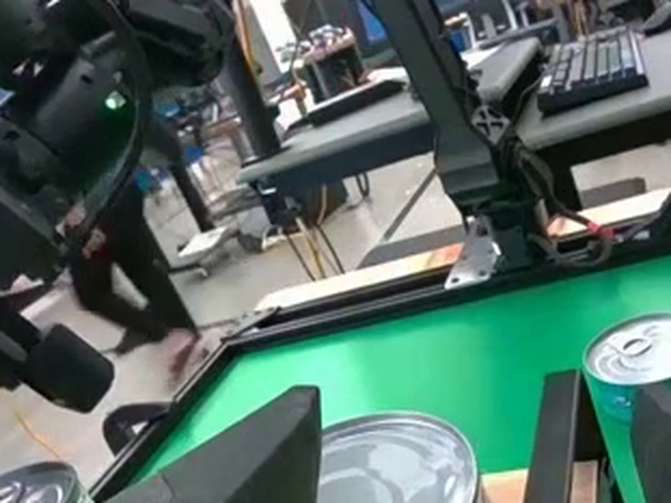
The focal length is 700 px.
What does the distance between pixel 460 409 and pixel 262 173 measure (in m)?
0.693

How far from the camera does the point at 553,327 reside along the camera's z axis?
0.578 metres

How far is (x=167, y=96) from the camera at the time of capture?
406mm

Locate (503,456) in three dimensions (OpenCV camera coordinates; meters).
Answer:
(0.113, 0.137, 0.453)

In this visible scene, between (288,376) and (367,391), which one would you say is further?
(288,376)

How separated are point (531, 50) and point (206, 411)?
0.811m

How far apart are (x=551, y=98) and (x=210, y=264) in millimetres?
4181

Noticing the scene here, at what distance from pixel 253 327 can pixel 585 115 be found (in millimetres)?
530

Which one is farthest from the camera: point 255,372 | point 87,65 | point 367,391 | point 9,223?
point 255,372

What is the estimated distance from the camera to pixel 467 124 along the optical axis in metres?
0.620

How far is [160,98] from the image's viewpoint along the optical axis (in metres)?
0.401

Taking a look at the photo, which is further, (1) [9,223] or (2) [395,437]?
(1) [9,223]

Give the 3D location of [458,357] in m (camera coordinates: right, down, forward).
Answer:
(0.108, 0.093, 0.601)

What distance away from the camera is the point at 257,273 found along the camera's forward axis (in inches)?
173.29

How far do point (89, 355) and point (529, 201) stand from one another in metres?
0.460

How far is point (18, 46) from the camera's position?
34.0cm

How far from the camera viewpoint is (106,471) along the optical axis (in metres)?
0.656

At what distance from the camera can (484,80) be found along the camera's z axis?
1029 millimetres

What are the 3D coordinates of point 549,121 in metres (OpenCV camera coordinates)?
(0.304, -0.184, 0.975)

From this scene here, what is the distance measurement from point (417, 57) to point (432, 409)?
0.971 feet

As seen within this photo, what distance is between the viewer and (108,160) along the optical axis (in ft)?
1.204

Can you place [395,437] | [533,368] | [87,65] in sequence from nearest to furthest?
[395,437], [87,65], [533,368]

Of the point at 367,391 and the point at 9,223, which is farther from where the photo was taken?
the point at 367,391
